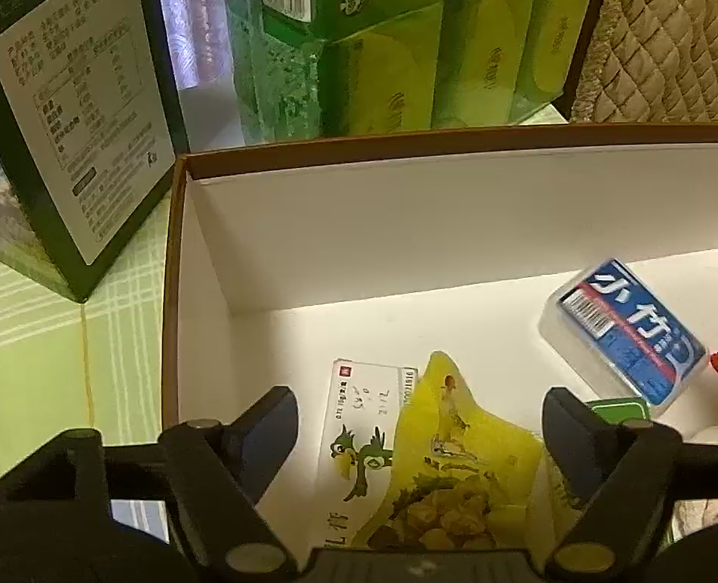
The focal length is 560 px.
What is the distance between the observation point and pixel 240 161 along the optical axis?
21.2cm

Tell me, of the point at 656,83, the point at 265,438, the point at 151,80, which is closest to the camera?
the point at 265,438

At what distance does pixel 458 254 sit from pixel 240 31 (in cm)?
16.2

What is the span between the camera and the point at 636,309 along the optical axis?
268mm

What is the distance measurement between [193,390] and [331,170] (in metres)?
0.10

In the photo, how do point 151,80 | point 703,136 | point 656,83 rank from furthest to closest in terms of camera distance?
1. point 656,83
2. point 151,80
3. point 703,136

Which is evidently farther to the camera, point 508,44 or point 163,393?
point 508,44

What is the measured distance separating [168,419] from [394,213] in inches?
5.47

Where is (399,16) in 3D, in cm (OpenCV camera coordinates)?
(1.7, -13.0, 24.4)

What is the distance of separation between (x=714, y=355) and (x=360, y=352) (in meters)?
0.21

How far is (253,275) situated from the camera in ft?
0.90

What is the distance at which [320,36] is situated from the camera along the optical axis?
226mm

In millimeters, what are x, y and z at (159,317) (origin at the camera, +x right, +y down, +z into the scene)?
(-112, 15, 302)

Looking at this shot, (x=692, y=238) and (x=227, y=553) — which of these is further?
(x=692, y=238)

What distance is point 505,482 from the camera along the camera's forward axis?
245 mm

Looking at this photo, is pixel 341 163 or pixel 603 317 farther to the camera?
pixel 603 317

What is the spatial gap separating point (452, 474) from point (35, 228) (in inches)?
8.96

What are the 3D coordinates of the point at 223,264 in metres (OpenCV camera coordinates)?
(-0.064, -0.012, 0.261)

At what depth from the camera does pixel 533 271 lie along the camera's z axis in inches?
12.26

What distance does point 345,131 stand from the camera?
0.28 meters

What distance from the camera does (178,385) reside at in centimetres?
16.3

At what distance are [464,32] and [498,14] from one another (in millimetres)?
28

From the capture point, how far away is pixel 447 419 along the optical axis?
246mm
